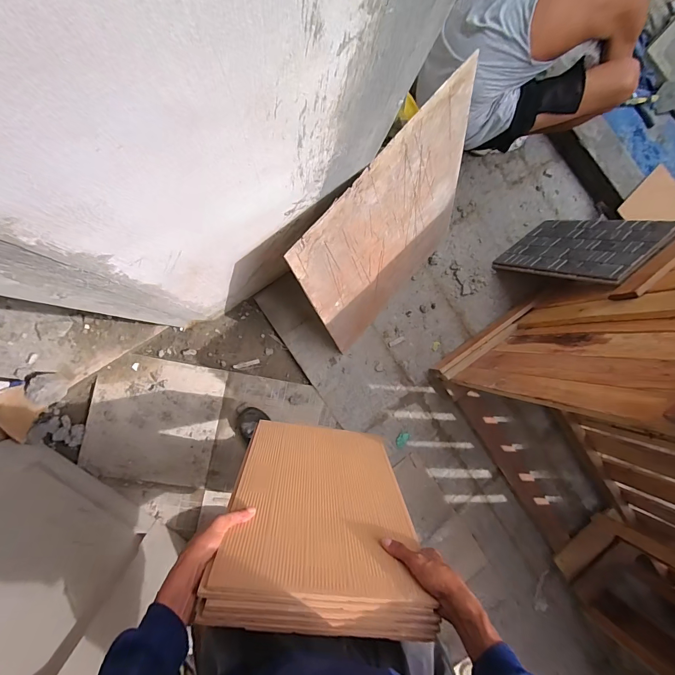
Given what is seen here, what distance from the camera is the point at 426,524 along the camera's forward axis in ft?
4.199

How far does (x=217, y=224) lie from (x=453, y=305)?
39.94 inches

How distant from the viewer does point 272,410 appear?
3.988 ft

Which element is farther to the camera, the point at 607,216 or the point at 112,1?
the point at 607,216

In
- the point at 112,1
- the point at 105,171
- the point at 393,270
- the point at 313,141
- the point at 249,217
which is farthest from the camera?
the point at 393,270

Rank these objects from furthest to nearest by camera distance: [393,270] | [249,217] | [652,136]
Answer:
1. [652,136]
2. [393,270]
3. [249,217]

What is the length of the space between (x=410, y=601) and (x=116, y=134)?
0.586m

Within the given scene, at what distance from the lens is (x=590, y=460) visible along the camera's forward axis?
1.356 metres

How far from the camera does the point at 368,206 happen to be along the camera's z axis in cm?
77.2

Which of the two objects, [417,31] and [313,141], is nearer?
[417,31]

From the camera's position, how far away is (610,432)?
1.258m

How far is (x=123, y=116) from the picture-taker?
0.251 meters

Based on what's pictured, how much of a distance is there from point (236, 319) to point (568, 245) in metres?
1.159

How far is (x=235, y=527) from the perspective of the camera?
518mm

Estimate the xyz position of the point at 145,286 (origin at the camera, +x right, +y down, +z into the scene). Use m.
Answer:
(-0.305, -0.082, 0.566)

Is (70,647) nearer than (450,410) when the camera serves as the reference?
Yes

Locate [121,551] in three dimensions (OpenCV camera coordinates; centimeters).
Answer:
(-56.8, 56.3, 93.8)

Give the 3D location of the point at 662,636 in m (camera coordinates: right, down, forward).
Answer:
(1.088, 1.000, 1.192)

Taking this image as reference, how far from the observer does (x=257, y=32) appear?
258 mm

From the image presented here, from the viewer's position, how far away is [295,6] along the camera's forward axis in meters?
0.257

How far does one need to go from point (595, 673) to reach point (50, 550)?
1834 mm

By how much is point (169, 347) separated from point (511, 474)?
132.6cm

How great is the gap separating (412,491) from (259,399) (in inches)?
24.87
